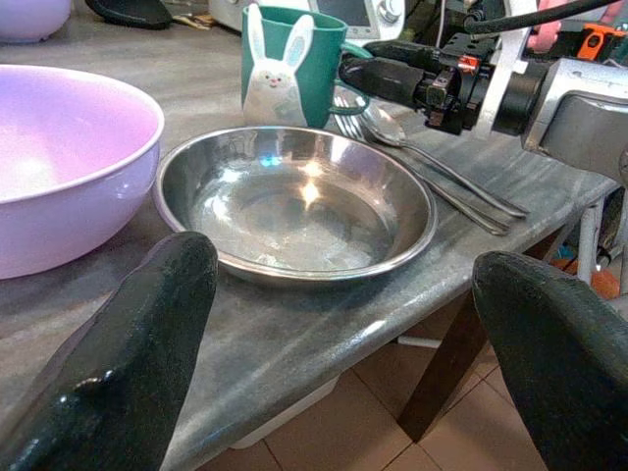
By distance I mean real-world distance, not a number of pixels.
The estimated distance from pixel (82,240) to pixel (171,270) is 11.1 centimeters.
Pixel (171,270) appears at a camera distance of 7.7 centimeters.
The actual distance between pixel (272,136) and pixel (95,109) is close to 10.9 centimeters.
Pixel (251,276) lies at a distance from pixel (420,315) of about 9.4 centimeters.
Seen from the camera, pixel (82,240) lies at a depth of 16.4 centimeters.
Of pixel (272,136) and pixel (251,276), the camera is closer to pixel (251,276).
